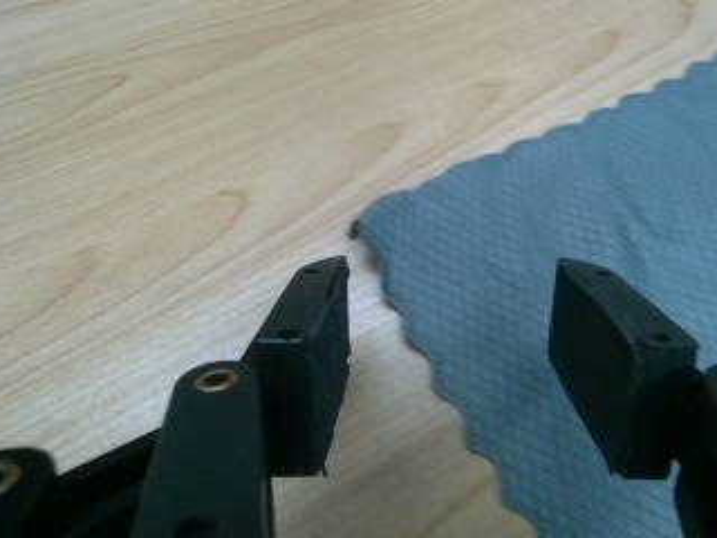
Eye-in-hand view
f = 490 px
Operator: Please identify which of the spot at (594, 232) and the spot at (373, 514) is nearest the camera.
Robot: The spot at (373, 514).
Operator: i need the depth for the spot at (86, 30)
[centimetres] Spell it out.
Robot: Eighteen centimetres.
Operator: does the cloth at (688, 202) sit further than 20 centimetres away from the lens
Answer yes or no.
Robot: No.
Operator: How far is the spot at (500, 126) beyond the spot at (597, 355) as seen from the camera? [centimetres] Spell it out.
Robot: Seven centimetres.
